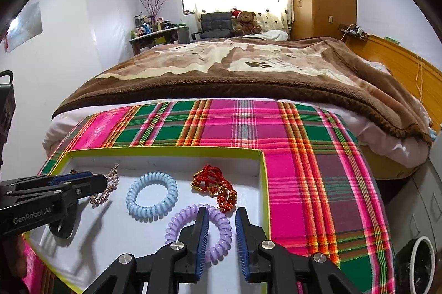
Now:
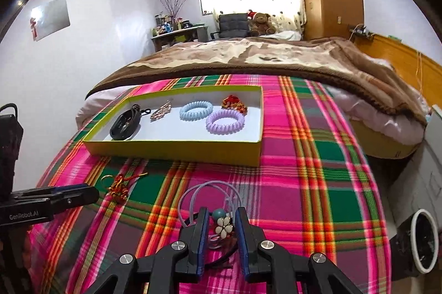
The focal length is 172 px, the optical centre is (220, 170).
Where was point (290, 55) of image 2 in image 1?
[280, 58]
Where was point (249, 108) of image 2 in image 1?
[239, 190]
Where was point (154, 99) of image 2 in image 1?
[97, 159]
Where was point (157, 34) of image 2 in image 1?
[136, 36]
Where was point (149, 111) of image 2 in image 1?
hidden
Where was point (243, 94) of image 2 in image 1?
[230, 163]
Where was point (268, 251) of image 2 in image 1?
on the gripper
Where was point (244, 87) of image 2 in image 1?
[232, 152]
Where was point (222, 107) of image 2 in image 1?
[195, 188]
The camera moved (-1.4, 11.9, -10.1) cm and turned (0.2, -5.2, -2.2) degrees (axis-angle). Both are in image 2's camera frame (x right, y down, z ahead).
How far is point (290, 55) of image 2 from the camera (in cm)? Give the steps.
In image 1: (280, 58)
Lens distortion: too large to triangulate
Estimated depth ~ 83.3 cm
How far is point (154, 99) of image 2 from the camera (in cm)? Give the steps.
In image 1: (97, 159)
Lens distortion: too large to triangulate
Estimated depth ~ 29.7 cm
